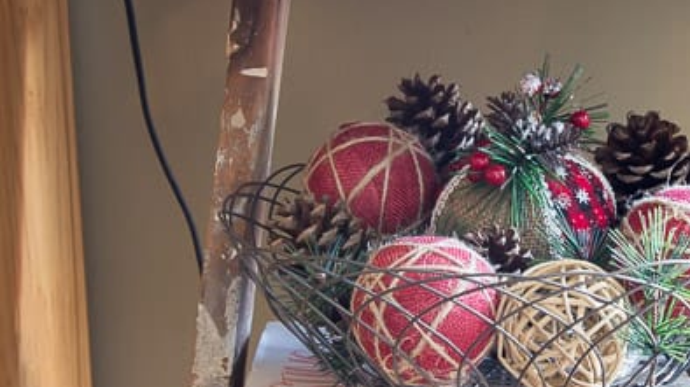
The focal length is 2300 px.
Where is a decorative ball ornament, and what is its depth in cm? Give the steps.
Location: (528, 211)
Edge pixels: (435, 204), (613, 205)
Size in pixels = √((613 - 435)² + (205 - 204)²) = 178 px
Actual size ≈ 8.1 cm
Depth = focal length · actual size / size in pixels = 2300 · 8.1 / 178 = 104.7 cm
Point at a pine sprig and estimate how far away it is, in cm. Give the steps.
Location: (659, 288)
Edge pixels: (648, 212), (676, 359)
Size in pixels = √((676 - 648)² + (359 - 212)²) = 150 px
Actual size ≈ 6.6 cm
Depth = focal length · actual size / size in pixels = 2300 · 6.6 / 150 = 101.2 cm
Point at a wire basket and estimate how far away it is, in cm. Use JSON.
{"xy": [526, 328], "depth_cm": 100.7}
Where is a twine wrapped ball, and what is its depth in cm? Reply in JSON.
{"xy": [426, 312], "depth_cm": 99.5}
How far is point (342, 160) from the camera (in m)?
1.074
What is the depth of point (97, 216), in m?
1.276
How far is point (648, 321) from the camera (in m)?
1.016
